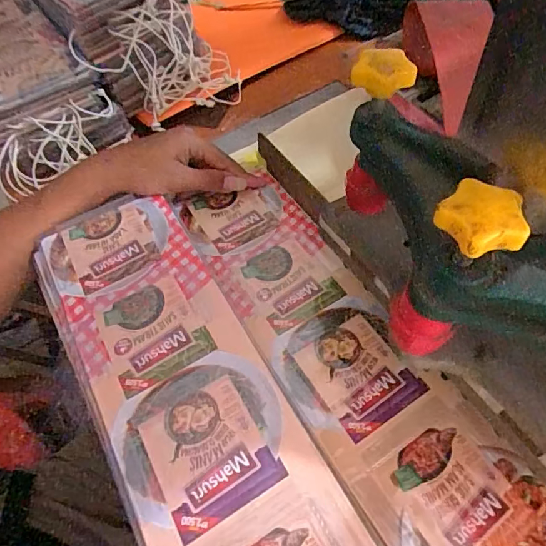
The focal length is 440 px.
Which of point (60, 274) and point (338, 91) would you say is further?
point (338, 91)

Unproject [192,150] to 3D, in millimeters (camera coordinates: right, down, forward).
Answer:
(-84, -131, 470)

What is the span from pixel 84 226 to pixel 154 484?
25.9cm

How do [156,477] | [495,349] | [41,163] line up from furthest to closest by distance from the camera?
[41,163] → [156,477] → [495,349]

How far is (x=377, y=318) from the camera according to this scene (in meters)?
0.40

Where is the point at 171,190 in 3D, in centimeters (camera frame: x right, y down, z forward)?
(-11.0, -9.0, 48.4)

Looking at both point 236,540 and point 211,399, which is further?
point 211,399

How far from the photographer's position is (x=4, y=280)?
1.499 ft

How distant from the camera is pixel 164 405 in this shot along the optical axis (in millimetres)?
346

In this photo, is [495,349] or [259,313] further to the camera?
[259,313]

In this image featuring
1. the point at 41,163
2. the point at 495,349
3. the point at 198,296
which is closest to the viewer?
the point at 495,349

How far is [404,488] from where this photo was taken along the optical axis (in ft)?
1.07

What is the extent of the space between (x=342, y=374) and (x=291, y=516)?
118 millimetres

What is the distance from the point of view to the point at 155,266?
0.42 metres

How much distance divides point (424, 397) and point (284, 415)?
11.6 centimetres

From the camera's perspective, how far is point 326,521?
0.955 feet

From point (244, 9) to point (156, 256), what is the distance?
1.791ft

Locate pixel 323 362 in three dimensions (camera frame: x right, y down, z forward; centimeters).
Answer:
(4.4, 7.6, 38.4)

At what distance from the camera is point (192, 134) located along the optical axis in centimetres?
47.4

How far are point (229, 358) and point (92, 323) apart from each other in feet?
0.41

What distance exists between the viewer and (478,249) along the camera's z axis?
0.18 m

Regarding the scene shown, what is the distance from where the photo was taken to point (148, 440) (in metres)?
0.33

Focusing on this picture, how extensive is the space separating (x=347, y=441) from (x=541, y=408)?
0.463 feet
